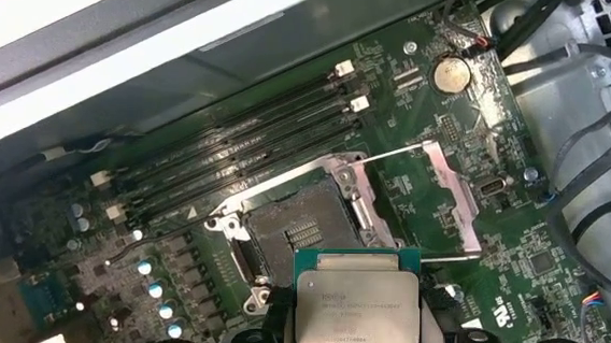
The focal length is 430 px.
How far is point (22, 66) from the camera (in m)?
0.096
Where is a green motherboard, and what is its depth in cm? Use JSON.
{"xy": [119, 243], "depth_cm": 25.3}
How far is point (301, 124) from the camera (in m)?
0.245
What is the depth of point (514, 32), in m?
0.251
